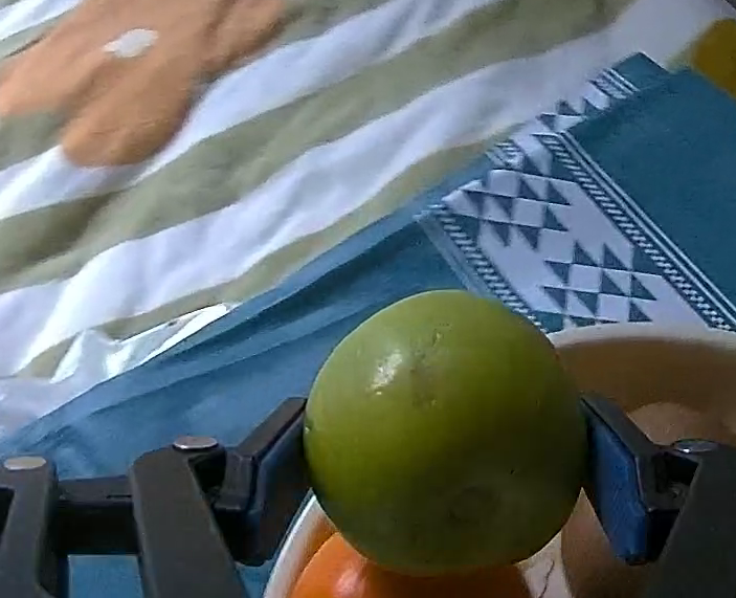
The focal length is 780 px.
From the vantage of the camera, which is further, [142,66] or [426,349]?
[142,66]

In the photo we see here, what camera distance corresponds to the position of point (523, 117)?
560 millimetres

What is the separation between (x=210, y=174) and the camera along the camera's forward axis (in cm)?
59.5

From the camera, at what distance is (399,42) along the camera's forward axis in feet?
2.081

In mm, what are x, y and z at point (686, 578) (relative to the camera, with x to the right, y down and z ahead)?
(31, 29, 71)

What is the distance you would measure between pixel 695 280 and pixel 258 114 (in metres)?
0.438

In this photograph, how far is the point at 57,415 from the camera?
0.862ft

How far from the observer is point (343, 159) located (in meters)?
0.573

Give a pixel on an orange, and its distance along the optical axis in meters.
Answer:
[399, 596], 0.164 meters

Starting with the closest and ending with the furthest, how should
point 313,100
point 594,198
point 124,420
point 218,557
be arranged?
point 218,557, point 124,420, point 594,198, point 313,100

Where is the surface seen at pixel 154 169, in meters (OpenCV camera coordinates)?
(-0.173, -0.101, 0.606)

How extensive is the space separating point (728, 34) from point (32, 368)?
580 millimetres

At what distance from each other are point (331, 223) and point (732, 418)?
0.367 m

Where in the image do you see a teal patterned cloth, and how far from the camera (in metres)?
(692, 182), 0.278 metres

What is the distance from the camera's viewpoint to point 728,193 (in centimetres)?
27.2

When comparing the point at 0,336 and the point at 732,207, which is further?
the point at 0,336

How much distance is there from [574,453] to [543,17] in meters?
0.570

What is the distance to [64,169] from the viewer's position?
604 millimetres

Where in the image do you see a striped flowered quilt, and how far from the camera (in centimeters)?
(127, 57), 66.9 centimeters

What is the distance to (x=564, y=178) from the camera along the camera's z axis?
0.941ft
